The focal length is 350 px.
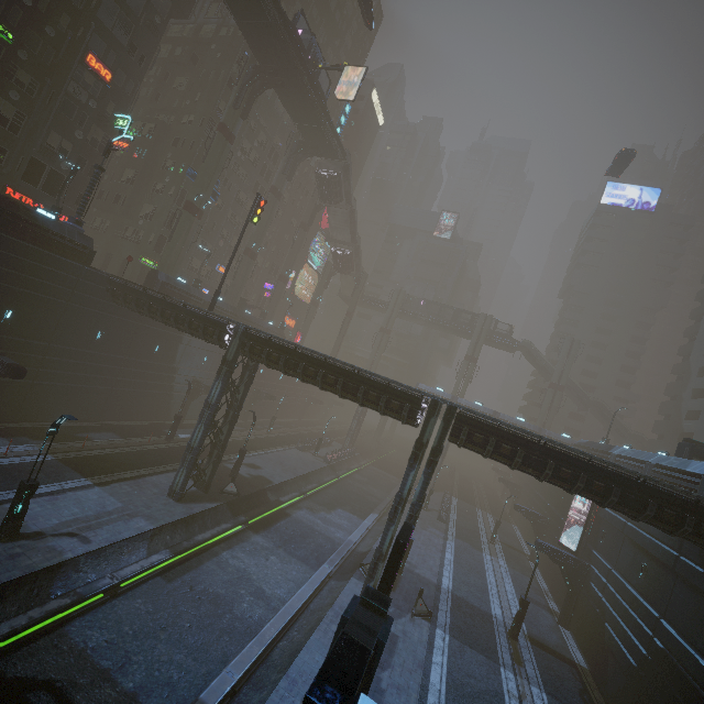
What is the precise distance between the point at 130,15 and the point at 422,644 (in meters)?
51.9

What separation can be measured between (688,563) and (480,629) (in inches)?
457

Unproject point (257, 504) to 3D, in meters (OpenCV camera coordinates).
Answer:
(-7.53, 12.20, 28.19)

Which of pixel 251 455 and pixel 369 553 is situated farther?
pixel 251 455

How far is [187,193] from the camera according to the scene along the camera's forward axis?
41.6 meters

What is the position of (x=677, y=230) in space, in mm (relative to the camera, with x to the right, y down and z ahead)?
(63602, -23783, 68875)

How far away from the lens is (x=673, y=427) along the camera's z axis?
158 ft

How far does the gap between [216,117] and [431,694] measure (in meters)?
53.8

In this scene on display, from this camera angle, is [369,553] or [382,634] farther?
[369,553]

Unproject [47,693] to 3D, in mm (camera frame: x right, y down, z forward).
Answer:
(-9518, 10689, 11016)

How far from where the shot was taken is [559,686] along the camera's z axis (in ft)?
62.0

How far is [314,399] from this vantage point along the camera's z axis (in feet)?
217

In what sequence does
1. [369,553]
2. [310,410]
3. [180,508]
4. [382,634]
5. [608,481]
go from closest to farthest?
1. [382,634]
2. [608,481]
3. [180,508]
4. [369,553]
5. [310,410]

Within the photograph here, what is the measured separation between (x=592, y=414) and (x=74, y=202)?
253 feet

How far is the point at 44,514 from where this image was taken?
16984 millimetres

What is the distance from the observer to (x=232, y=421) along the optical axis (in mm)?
25219

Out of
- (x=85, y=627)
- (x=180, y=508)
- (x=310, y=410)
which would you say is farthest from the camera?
(x=310, y=410)

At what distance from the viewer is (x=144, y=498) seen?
2148 cm

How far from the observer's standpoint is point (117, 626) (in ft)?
46.0

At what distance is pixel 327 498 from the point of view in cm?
3584

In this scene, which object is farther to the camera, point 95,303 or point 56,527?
point 95,303

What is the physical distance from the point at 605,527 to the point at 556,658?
9608mm

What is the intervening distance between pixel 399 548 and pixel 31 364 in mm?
26978
